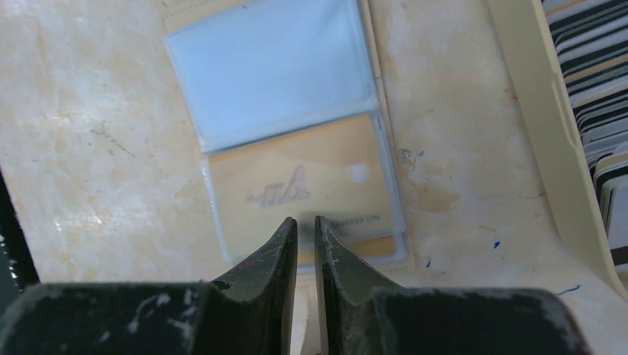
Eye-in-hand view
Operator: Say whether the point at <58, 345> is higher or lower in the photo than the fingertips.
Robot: lower
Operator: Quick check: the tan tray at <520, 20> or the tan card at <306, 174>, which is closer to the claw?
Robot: the tan card
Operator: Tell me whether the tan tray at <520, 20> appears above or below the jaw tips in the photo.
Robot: above
